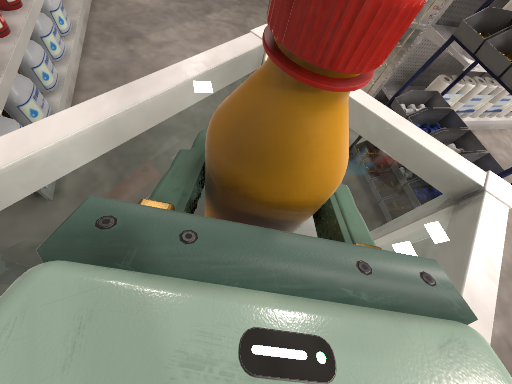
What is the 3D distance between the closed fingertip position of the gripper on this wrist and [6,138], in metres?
0.25

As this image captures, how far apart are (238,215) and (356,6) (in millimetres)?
77

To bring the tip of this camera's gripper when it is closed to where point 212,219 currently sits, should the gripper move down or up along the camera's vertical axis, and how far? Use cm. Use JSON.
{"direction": "down", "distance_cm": 3.2}

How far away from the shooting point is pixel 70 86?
1.35 m

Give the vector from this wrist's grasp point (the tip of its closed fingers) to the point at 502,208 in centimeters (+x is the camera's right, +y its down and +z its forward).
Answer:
(32.2, 4.6, 14.8)

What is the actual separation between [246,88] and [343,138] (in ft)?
0.12

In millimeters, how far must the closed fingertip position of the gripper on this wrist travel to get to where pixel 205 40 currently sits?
2217

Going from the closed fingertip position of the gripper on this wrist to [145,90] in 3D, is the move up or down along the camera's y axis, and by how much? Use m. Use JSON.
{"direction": "up", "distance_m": 0.099}

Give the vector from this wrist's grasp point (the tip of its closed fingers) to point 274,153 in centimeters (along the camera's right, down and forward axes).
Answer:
(0.1, 1.1, -7.7)

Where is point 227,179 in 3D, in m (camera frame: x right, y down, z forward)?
(-0.011, -0.005, 0.084)

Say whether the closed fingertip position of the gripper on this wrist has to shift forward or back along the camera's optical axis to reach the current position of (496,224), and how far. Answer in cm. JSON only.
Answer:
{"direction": "forward", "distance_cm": 13.2}

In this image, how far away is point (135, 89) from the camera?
0.890 ft

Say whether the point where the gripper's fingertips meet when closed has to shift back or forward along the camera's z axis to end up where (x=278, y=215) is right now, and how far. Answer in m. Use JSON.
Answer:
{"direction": "back", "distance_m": 0.060}

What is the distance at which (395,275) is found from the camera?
2.59 inches

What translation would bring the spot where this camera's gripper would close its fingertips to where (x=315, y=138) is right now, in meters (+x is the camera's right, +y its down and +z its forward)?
(0.014, 0.007, -0.080)

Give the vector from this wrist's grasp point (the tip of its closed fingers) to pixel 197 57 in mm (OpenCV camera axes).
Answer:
(-89, -170, 173)

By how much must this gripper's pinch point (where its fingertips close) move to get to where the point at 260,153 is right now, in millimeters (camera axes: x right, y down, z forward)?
(-3, 11, -76)

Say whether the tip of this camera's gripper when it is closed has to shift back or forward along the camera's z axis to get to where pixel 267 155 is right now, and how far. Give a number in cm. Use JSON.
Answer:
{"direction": "back", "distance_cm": 7.7}

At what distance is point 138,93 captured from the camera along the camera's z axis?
26.9 centimetres
